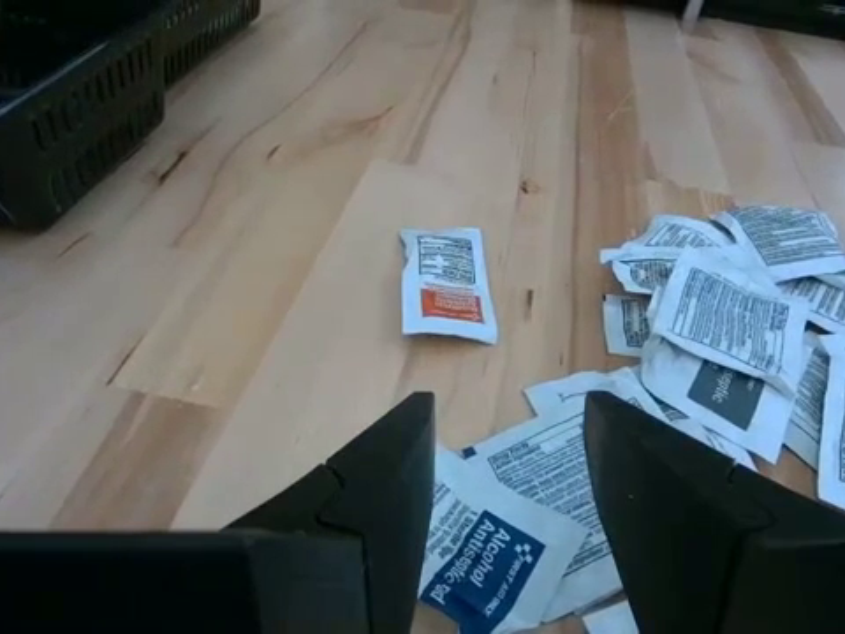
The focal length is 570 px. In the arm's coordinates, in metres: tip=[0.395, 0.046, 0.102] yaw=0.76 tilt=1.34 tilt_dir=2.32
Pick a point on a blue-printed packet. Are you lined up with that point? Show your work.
Blue-printed packet: pixel (484, 539)
Where the gripper would land, going straight down: (493, 568)
Offset right in the image ≈ -0.002 m
Offset up in the image ≈ 0.007 m
Image right, in the arm's axes = (cos(yaw), sin(yaw)) = (cos(0.76), sin(0.76)) = (0.725, 0.689)
Image up, in the arm's axes = (-sin(yaw), cos(yaw)) = (-0.689, 0.725)
Move = offset right · image right + offset up · image up = -0.002 · (0.725, 0.689) + 0.007 · (-0.689, 0.725) = (-0.006, 0.004) m
New position = tip + move = (0.395, 0.046) + (-0.006, 0.004) = (0.389, 0.050) m
Distance to move = √((-0.006)² + 0.004²) = 0.007 m
Lined up (within 0.02 m)? 0.007 < 0.02, so yes
